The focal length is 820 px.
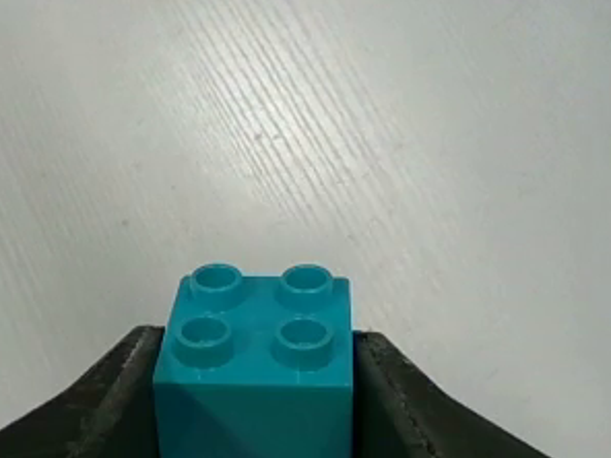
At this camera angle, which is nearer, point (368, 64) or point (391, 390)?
point (391, 390)

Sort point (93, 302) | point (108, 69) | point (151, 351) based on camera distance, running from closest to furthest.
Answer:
point (151, 351)
point (93, 302)
point (108, 69)

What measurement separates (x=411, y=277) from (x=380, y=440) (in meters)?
0.24

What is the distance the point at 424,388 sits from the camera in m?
0.11

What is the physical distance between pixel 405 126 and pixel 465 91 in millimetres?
34

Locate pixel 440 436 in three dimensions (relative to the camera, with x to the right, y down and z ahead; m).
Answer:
(0.015, 0.024, 0.094)

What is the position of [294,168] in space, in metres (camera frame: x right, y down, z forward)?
(-0.005, -0.026, 0.347)

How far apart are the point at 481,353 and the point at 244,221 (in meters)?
0.11

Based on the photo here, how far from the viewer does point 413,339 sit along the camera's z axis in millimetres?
331

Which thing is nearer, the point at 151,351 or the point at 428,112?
the point at 151,351

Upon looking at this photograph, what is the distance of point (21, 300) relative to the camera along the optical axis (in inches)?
12.42

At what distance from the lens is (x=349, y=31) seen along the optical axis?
0.37 metres

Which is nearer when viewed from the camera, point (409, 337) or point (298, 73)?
point (409, 337)

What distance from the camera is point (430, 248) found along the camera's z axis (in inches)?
13.54

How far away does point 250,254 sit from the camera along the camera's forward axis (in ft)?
1.09

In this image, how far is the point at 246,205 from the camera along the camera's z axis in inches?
13.35

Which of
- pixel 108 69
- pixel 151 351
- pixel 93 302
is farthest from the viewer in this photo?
pixel 108 69

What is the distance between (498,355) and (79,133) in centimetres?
19.6

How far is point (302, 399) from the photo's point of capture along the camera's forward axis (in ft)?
0.41

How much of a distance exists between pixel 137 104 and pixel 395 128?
112 millimetres

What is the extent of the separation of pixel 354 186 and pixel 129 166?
9.5 cm

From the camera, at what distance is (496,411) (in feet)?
1.07

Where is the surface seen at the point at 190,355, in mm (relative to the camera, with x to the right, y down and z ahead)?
(-18, 20, 127)
